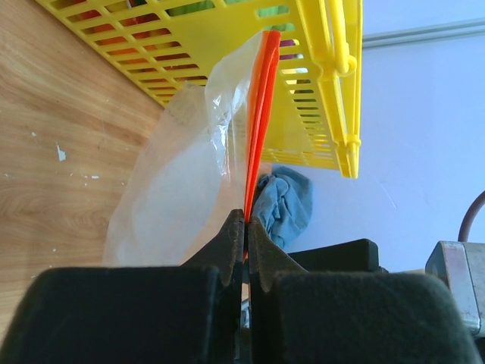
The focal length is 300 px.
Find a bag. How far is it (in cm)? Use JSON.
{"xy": [170, 186], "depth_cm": 17.4}
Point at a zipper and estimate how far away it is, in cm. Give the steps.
Location: (256, 136)
Endpoints: (244, 199), (271, 30)
Size in pixels = sqrt((271 - 244)^2 + (199 - 30)^2) = 171 px
Physical size ≈ 7.7 cm
Distance from the camera = focal length * physical size / size in pixels = 300 * 7.7 / 171 = 13.5 cm
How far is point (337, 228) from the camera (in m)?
0.824
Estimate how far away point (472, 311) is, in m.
0.125
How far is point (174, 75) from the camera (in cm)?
29.7
